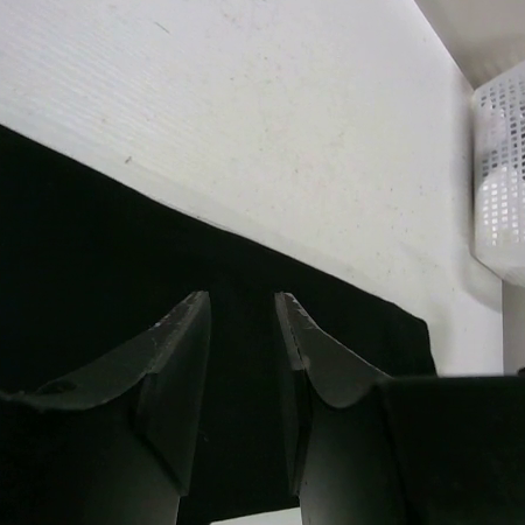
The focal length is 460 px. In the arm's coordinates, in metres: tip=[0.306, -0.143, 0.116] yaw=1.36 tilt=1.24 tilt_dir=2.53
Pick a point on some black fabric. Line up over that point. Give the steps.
Black fabric: pixel (50, 263)
Spot straight below the gripper: (85, 312)
Error right in the picture ≈ -0.019 m
Error up in the picture ≈ 0.022 m
Picture right, in the arm's axes = (cos(yaw), sin(yaw)) = (cos(1.36), sin(1.36)) = (0.209, 0.978)
Picture up, in the arm's axes = (-sin(yaw), cos(yaw)) = (-0.978, 0.209)
Move = error right × picture right + error up × picture up = -0.019 × (0.209, 0.978) + 0.022 × (-0.978, 0.209) = (-0.025, -0.014) m
Target = tip + move = (0.306, -0.143) + (-0.025, -0.014) = (0.281, -0.157) m
Length of the move = √((-0.025)² + (-0.014)²) = 0.029 m
Lined up before moving (within 0.02 m)? 0.029 ≥ 0.02, so no
